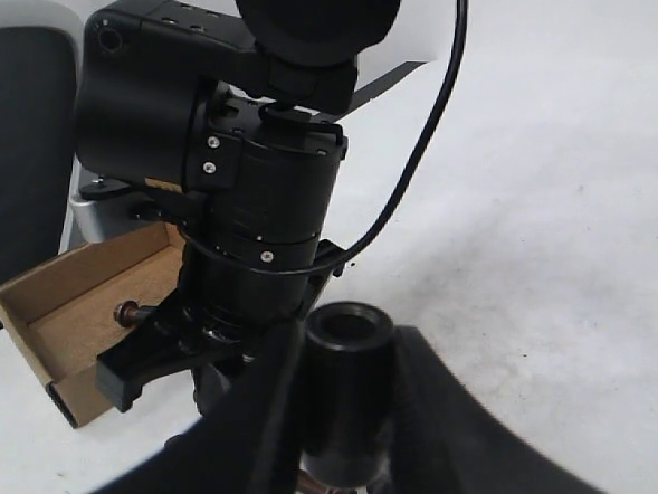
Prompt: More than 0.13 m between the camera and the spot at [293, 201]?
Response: yes

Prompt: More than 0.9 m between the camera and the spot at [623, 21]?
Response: no

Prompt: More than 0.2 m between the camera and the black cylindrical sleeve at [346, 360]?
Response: no

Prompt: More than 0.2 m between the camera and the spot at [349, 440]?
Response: no

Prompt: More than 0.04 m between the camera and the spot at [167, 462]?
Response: yes

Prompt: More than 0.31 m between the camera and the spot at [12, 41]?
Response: yes

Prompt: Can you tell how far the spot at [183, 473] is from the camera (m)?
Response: 0.066 m

